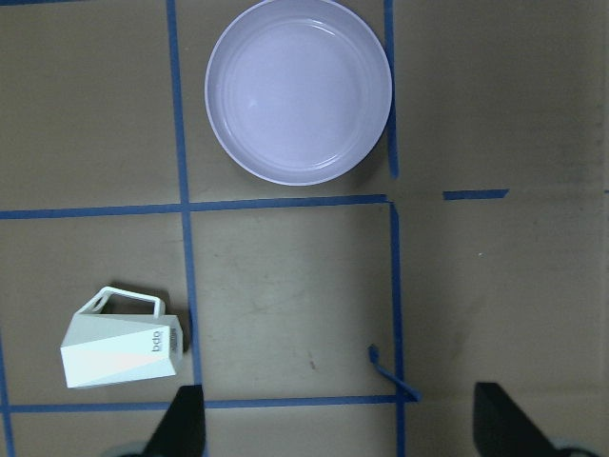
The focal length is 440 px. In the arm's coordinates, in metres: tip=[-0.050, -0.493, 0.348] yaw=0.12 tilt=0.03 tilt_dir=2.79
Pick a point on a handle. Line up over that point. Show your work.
Handle: at (93, 307)
Where the gripper would land: (325, 251)
Gap right in the picture ≈ -0.266 m
Gap up in the picture ≈ -0.061 m
Picture right, in the arm's axes = (cos(yaw), sin(yaw)) = (cos(0.12), sin(0.12)) = (0.993, 0.120)
Picture up, in the arm's axes = (-sin(yaw), cos(yaw)) = (-0.120, 0.993)
Move = gap right × picture right + gap up × picture up = -0.266 × (0.993, 0.120) + (-0.061) × (-0.120, 0.993) = (-0.257, -0.092) m
Goal = tip + move = (-0.050, -0.493) + (-0.257, -0.092) = (-0.307, -0.585) m
Distance to move = √((-0.257)² + (-0.092)²) = 0.273 m
Lined up before moving (within 0.02 m)? 0.273 ≥ 0.02, so no
